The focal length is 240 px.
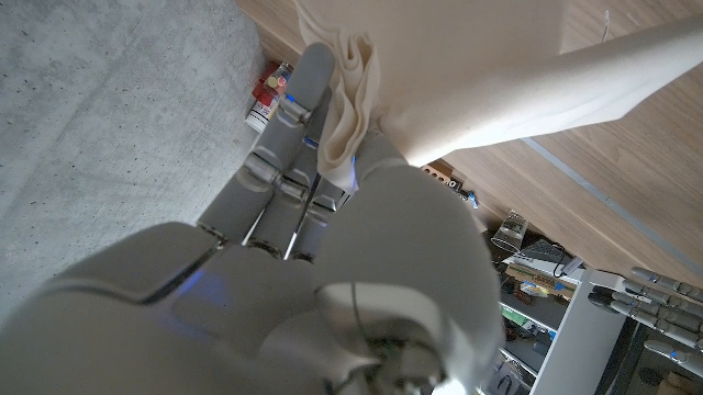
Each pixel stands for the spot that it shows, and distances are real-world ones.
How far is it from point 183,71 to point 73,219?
393mm

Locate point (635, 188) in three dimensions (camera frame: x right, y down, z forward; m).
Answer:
(0.503, -0.025, 0.425)

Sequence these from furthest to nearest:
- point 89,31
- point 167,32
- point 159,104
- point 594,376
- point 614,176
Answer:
point 594,376, point 159,104, point 167,32, point 614,176, point 89,31

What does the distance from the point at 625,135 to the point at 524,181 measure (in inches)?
9.47

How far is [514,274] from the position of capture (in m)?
1.883

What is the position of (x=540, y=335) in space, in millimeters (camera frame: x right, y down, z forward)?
(1441, 904, 1806)

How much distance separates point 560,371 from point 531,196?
1592 millimetres

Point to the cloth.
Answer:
(483, 77)

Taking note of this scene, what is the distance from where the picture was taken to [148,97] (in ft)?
1.790

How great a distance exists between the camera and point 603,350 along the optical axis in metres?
1.591

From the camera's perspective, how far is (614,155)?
390mm

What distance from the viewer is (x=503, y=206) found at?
850 mm

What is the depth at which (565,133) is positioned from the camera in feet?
1.336

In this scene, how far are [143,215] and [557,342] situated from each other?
2.211 meters

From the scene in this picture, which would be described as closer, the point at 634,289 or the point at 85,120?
the point at 85,120

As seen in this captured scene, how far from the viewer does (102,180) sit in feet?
1.803

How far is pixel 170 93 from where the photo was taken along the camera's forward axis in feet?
1.976

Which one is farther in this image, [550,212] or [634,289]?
[634,289]
